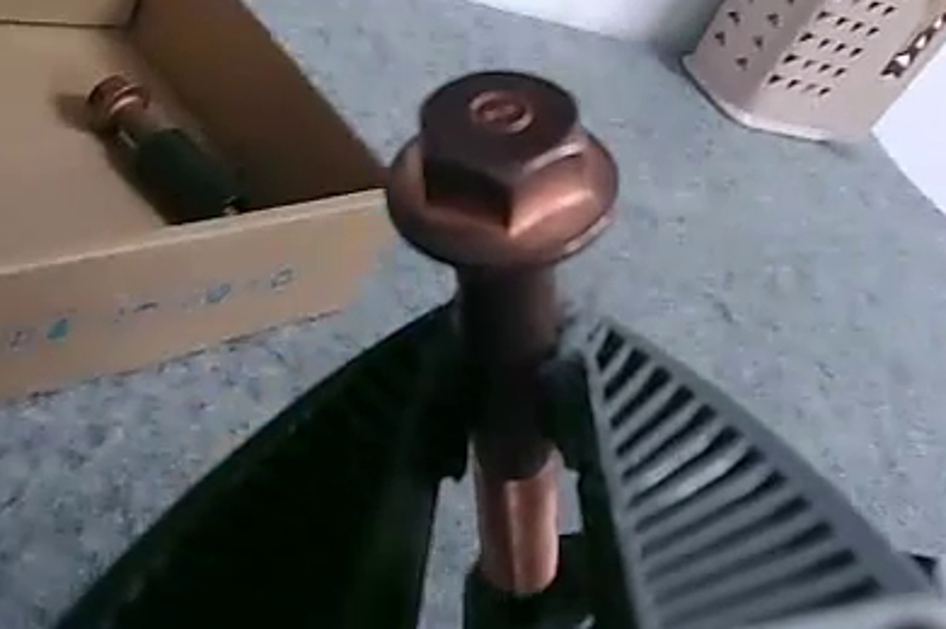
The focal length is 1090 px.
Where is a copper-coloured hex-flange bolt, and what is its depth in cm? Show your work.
Pixel: (189, 185)
Opposite edges: (139, 177), (185, 131)
Size in pixels = sqrt((185 - 139)**2 + (177 - 131)**2) = 65 px
Actual size ~ 2.0 cm
Depth = focal length * actual size / size in pixels = 1090 * 2.0 / 65 = 33.5 cm
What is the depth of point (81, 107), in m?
0.361
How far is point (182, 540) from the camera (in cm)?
9.4
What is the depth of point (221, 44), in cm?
37.0
